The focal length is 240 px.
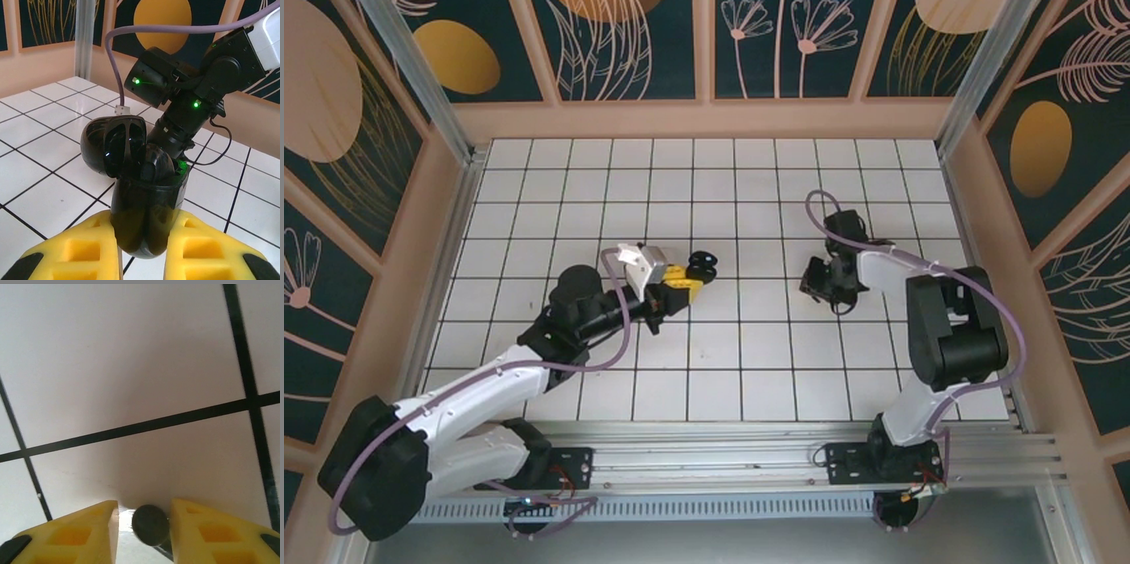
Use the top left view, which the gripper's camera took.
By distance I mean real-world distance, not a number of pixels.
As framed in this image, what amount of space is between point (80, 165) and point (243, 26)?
1.131ft

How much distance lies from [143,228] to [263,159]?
0.610 metres

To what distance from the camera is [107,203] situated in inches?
15.67

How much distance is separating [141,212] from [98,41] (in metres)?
0.823

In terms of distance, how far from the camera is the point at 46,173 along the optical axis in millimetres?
428

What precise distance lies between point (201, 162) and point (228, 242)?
49.0cm

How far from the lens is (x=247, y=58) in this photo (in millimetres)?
268

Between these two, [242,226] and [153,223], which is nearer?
[153,223]

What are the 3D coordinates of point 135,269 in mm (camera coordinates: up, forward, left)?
(-168, 314, 6)

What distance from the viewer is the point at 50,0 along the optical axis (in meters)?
0.650

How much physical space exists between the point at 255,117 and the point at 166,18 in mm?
369

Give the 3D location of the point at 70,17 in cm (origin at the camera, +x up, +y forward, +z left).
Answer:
(37.9, 74.2, 21.3)

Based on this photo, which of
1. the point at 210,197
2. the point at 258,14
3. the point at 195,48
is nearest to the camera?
the point at 258,14

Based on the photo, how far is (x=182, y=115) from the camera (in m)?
0.331

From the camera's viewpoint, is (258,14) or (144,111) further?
(144,111)

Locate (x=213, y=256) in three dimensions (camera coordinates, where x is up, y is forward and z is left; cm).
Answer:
(-3.3, 6.8, -2.0)

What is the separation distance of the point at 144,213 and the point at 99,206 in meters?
0.337

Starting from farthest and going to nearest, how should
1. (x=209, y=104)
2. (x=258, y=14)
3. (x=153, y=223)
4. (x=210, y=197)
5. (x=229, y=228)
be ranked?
(x=210, y=197)
(x=229, y=228)
(x=209, y=104)
(x=258, y=14)
(x=153, y=223)

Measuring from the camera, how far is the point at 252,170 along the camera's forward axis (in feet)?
1.818

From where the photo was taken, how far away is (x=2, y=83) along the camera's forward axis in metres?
0.620

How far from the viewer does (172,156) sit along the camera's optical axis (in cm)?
35.8

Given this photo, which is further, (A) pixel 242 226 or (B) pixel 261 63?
(A) pixel 242 226

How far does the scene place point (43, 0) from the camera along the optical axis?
63.3 centimetres
